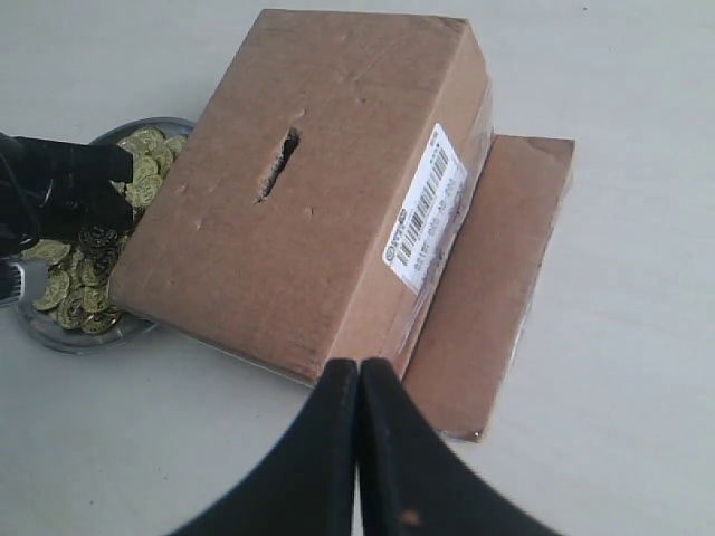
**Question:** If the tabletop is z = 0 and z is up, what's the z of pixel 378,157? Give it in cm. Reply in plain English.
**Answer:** Its height is 10.9 cm.

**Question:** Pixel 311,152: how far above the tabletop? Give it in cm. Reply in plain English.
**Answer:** It's 10.9 cm up.

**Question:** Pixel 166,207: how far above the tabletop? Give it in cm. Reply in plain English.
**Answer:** Its height is 10.8 cm.

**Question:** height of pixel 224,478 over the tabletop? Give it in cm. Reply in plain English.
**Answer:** Its height is 0.0 cm.

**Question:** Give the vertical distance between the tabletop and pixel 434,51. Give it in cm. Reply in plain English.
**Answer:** It's 10.9 cm up.

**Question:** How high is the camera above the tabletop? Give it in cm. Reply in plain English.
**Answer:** It's 31.7 cm up.

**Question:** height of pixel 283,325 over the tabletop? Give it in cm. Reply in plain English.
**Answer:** Its height is 10.8 cm.

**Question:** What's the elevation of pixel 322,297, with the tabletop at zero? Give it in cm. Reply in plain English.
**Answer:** It's 10.8 cm up.

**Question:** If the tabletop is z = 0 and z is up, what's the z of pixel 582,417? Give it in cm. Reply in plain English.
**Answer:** Its height is 0.0 cm.

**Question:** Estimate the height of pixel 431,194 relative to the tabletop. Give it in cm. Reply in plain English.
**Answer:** It's 8.2 cm up.

